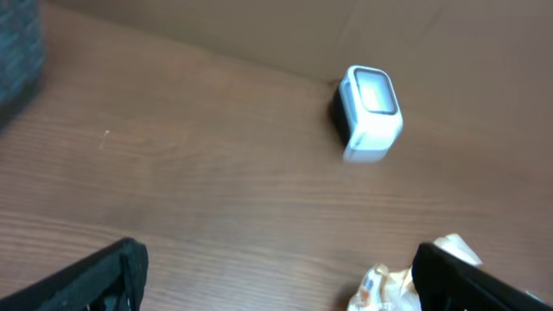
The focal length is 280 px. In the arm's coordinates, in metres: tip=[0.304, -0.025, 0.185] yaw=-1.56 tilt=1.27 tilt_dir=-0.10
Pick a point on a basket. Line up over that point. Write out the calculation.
Basket: at (22, 48)
Where the gripper would land: below the image
Gap right in the image ≈ -0.235 m
Gap up in the image ≈ 0.231 m
Image right, in the arm's axes = (cos(yaw), sin(yaw)) = (cos(-1.56), sin(-1.56)) = (0.011, -1.000)
Image up, in the arm's axes = (-sin(yaw), cos(yaw)) = (1.000, 0.011)
Move = gap right × image right + gap up × image up = -0.235 × (0.011, -1.000) + 0.231 × (1.000, 0.011) = (0.228, 0.238) m
Target = tip + move = (0.304, -0.025) + (0.228, 0.238) = (0.532, 0.213) m
Length of the move = √(0.228² + 0.238²) = 0.330 m
Lined up to begin with (within 0.02 m)? 0.330 ≥ 0.02, so no
